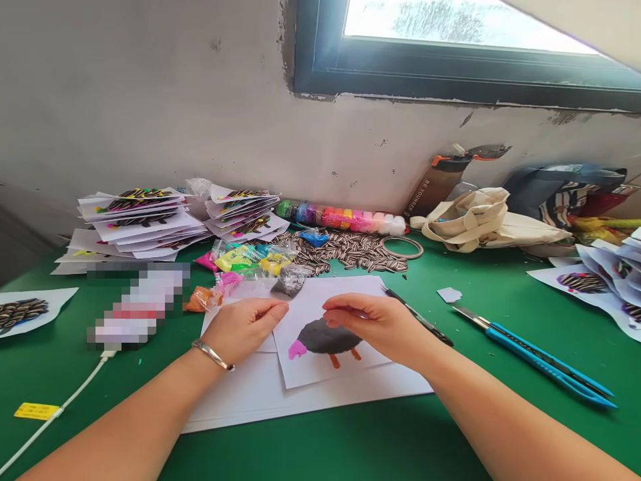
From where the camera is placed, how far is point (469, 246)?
0.482 meters

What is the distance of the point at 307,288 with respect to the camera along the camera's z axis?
35.2cm

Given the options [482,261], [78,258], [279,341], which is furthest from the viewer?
[482,261]

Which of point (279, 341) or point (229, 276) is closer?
point (279, 341)

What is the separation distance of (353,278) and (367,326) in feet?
0.569

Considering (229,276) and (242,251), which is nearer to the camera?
(229,276)

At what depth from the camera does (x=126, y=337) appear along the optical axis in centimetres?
22.2

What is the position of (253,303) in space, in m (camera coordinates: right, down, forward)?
(-0.082, 0.101, 0.241)

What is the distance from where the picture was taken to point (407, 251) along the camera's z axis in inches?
18.94

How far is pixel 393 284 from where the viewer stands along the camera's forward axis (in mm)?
402

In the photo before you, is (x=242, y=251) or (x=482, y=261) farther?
(x=482, y=261)

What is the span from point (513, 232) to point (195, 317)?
617 millimetres

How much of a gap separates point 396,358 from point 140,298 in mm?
438

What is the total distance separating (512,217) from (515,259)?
0.123 m

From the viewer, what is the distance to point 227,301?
11.61 inches

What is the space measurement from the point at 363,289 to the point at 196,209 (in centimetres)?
41.4

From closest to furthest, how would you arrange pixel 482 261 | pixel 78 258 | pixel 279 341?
pixel 279 341, pixel 78 258, pixel 482 261

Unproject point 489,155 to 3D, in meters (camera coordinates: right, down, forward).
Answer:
(0.359, -0.242, 0.496)

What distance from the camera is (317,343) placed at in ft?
0.918

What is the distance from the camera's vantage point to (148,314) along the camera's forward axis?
0.946ft

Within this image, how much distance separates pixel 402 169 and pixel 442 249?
0.264 m

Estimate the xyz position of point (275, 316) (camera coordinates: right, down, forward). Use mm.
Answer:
(-57, 125, 253)

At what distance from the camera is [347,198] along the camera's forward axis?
22.90 inches
